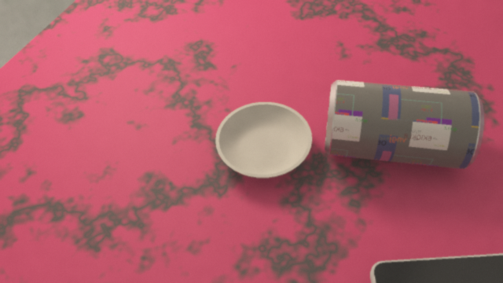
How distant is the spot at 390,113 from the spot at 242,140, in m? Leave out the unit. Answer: 0.138
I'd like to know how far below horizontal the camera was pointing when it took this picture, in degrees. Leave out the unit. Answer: 52
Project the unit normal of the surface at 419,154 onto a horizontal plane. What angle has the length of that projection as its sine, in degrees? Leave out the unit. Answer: 87
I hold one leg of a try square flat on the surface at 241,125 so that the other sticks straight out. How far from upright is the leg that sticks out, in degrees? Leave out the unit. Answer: 39
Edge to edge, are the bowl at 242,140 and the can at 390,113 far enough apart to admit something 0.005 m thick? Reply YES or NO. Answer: YES
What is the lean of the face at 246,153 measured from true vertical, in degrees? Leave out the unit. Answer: 90
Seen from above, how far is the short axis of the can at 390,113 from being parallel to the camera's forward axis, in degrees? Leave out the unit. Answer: 10
